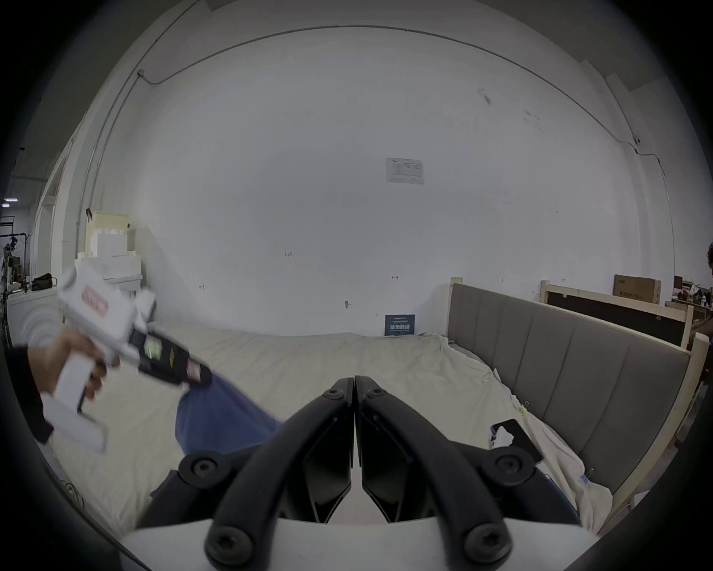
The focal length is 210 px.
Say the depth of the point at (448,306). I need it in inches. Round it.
47 inches
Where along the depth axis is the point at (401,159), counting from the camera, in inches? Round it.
44 inches
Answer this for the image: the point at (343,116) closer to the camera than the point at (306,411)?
no
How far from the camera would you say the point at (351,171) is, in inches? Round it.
44 inches
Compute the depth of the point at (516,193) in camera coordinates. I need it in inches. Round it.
44 inches
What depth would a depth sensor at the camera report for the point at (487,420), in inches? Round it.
17 inches
